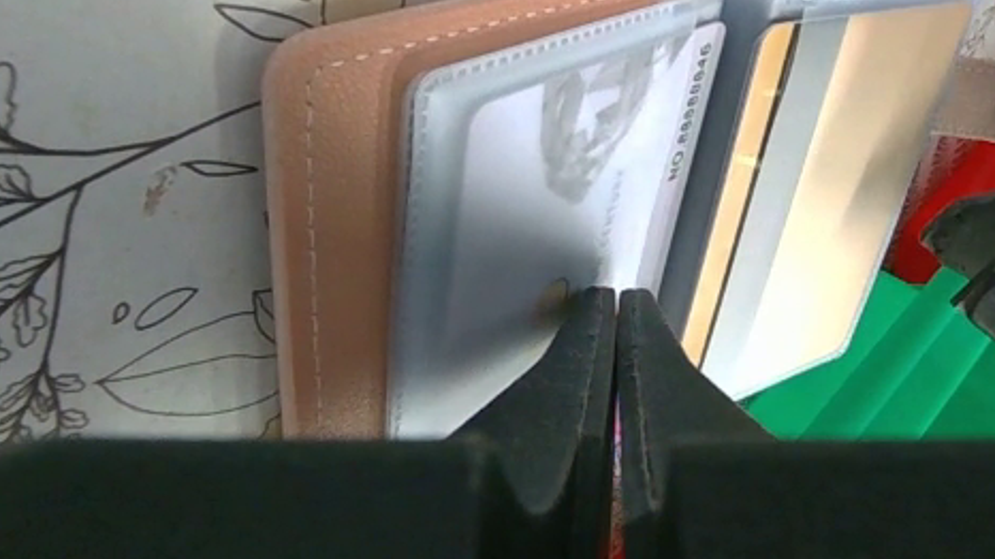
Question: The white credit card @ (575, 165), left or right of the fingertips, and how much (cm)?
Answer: left: 0.6

